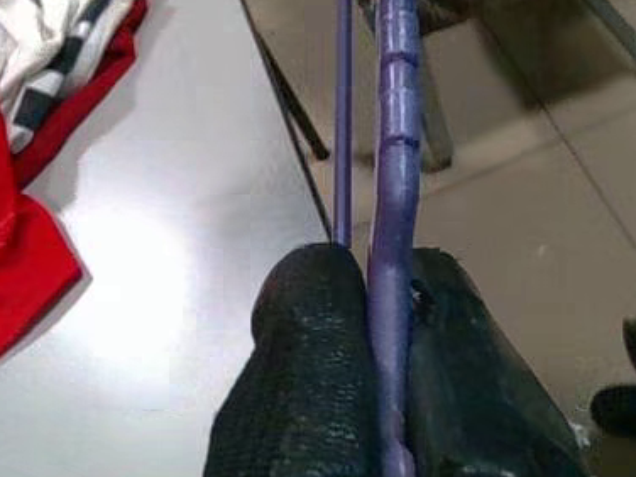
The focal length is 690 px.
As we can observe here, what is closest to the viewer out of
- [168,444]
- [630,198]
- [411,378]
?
[411,378]

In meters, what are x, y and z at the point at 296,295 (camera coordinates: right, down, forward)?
(-0.002, 0.006, 0.074)

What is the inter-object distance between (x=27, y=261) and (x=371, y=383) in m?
0.300

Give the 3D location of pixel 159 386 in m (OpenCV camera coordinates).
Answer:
(-0.064, 0.060, 0.278)

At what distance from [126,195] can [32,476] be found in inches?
5.27

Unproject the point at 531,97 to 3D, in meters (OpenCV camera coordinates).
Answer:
(0.378, -0.249, 1.218)

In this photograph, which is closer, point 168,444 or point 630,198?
point 168,444

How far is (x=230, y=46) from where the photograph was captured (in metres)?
0.369

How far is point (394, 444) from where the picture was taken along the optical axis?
66 millimetres

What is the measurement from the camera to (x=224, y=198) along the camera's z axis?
0.316 meters

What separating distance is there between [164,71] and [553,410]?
34.7 centimetres

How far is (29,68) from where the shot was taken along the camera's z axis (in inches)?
14.14

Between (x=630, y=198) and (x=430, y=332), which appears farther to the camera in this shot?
(x=630, y=198)

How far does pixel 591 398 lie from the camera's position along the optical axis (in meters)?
0.916

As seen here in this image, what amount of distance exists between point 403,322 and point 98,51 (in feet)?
1.151

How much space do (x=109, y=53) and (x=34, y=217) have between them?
0.112 metres

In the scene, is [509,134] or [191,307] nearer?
[191,307]

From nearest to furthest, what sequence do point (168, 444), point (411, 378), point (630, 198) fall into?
point (411, 378) → point (168, 444) → point (630, 198)

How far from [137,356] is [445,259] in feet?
0.766

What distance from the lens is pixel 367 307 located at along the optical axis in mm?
74

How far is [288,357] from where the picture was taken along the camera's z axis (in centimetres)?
6.6

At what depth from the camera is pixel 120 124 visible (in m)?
0.368

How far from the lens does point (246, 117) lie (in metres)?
0.338
